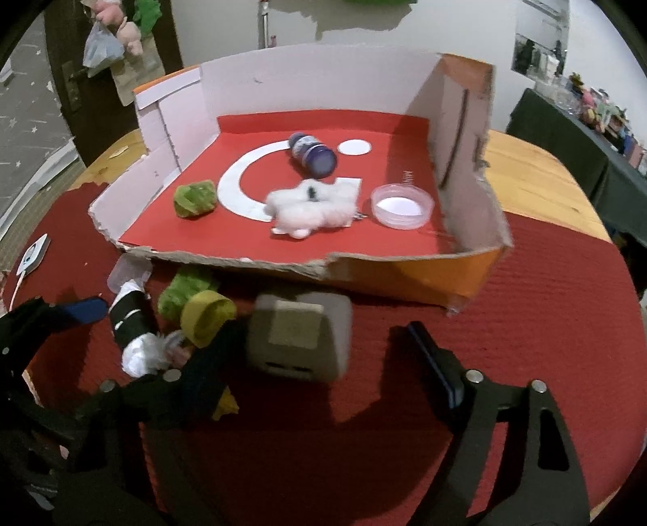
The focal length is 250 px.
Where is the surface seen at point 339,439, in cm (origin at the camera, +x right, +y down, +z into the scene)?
(0.8, 8.1, 9.0)

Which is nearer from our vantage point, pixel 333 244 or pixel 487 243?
pixel 487 243

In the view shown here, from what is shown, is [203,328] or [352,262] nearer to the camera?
[352,262]

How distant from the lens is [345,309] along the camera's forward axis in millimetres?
114

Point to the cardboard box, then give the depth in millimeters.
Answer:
[404,279], 94 millimeters

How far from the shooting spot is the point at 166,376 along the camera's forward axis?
0.066 m

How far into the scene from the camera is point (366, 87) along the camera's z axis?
0.211m

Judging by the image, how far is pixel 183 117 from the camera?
0.218 metres

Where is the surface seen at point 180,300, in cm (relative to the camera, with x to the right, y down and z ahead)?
(-7.3, 2.1, 11.4)

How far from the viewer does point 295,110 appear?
0.248 m

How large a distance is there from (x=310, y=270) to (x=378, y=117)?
0.736ft

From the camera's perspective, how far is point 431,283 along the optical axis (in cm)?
9.4

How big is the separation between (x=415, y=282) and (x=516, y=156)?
31.7 centimetres

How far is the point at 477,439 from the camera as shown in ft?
0.140

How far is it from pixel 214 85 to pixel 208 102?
0.025 m

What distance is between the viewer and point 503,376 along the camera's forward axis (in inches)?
3.85

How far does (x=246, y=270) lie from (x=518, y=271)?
0.569ft

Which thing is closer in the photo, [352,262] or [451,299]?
[352,262]

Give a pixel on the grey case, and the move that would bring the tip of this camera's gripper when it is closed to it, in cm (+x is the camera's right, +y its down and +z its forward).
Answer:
(299,336), offset (-1.1, -0.3, -2.5)
